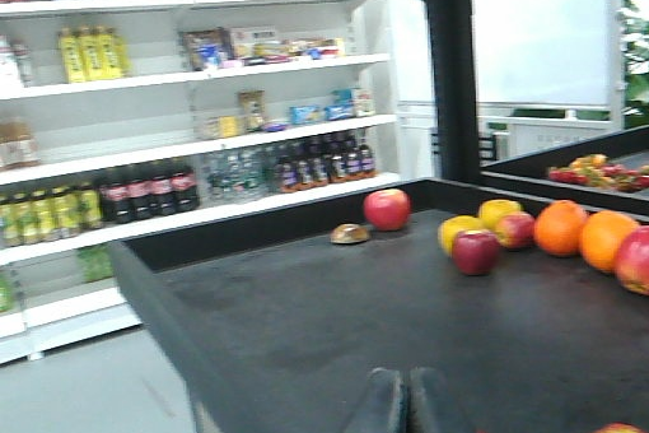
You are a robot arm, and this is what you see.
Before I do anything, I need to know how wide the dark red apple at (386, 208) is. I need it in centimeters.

approx. 9.5 cm

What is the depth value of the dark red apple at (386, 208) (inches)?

approx. 50.5 in

